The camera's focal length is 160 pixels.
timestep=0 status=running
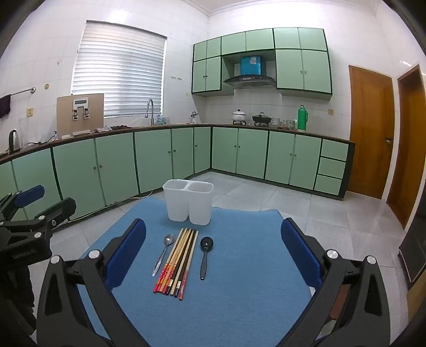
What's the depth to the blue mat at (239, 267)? It's roughly 34.2 cm from the lens.
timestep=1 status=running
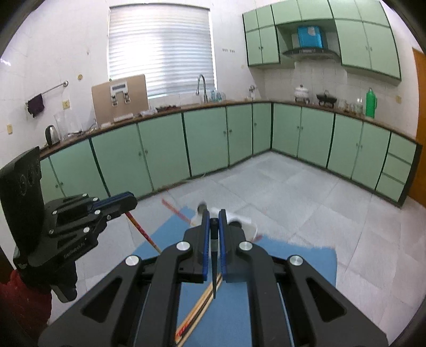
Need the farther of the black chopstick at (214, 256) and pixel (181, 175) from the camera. Pixel (181, 175) is more distant.
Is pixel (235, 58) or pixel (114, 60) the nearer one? The closer one is pixel (114, 60).
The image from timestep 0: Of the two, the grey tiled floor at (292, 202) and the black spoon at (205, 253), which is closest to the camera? The black spoon, it seems.
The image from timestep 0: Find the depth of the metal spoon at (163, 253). Its depth is about 37.0 cm.
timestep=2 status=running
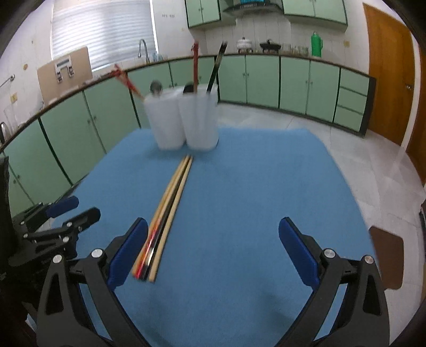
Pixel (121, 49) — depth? About 129.8 cm.
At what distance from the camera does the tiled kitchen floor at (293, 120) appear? Roughly 167.2 cm.
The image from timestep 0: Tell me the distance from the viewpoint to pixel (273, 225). It's about 51.0 cm away.
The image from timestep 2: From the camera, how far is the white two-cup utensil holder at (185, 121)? The camera is 30.7 cm from the white two-cup utensil holder at (185, 121).
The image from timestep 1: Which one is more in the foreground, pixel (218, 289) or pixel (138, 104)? That would be pixel (218, 289).
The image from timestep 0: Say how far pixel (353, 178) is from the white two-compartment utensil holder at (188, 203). That's roughly 262.7 cm.
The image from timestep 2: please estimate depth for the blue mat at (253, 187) Its depth is about 24.7 cm.
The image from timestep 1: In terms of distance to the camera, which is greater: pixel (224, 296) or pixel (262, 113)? Pixel (262, 113).
